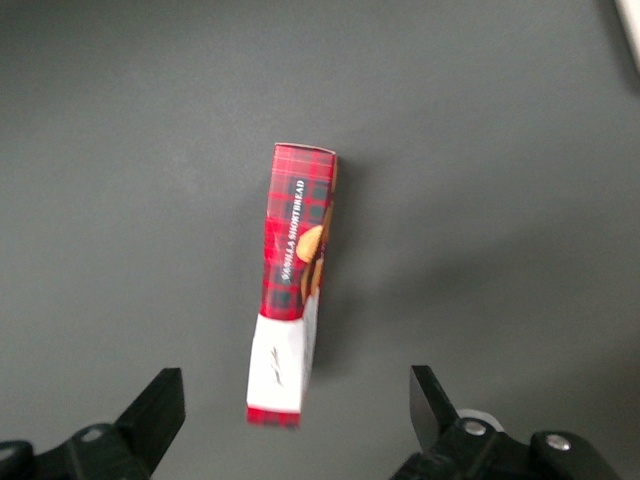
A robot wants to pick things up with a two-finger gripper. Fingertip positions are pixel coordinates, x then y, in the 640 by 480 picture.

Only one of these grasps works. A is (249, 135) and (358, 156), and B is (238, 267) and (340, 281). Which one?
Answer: B

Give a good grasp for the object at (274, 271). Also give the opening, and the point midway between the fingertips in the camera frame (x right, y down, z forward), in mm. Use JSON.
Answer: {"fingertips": [[253, 280], [323, 290]], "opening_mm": 53, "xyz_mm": [-26, 31, 293]}

